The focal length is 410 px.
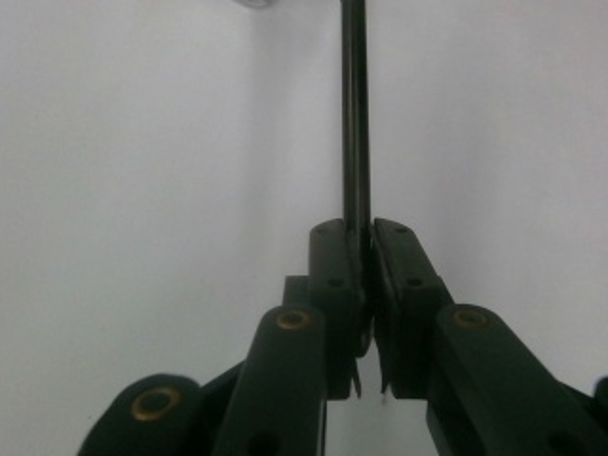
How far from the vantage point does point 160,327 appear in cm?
13.1

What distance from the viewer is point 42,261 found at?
13.2cm

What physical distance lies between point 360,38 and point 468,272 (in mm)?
90

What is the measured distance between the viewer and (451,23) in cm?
17.3

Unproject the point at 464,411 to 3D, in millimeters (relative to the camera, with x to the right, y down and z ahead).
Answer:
(24, 27, 60)

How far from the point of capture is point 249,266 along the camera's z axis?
0.454 ft

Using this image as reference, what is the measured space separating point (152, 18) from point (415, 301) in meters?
0.15

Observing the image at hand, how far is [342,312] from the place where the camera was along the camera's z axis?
0.07 metres

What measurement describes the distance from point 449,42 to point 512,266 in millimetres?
96

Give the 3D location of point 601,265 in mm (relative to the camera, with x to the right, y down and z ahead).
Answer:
(114, 14, 153)

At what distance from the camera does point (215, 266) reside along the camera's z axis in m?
0.14

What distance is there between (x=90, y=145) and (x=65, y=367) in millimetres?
72

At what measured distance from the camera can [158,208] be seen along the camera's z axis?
0.14m

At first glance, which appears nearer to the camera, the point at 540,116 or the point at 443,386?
the point at 443,386

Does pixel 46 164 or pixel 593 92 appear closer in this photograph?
pixel 46 164

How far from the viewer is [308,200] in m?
0.15

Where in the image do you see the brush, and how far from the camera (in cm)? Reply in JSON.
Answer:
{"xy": [354, 114], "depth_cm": 9.4}

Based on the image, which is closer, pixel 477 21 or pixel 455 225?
pixel 455 225
